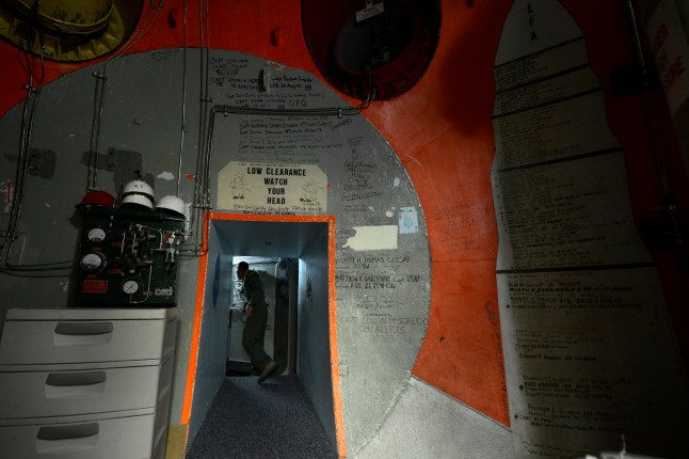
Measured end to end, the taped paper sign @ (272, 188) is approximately 0.69 m.
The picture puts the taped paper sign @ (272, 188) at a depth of 2.31 m.
